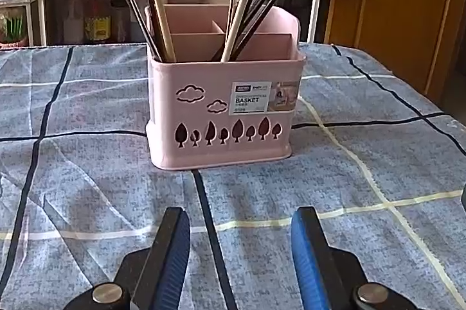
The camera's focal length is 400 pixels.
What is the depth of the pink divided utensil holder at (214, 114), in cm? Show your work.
Real size ≈ 14.2 cm
Edge pixels: (148, 86), (297, 90)
Apparent size = sqrt((297 - 148)^2 + (90 - 86)^2) = 149 px
Distance = focal length * real size / apparent size = 400 * 14.2 / 149 = 38.1 cm
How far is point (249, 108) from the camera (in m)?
0.377
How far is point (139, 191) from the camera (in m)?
0.336
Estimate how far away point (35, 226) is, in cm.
28.1
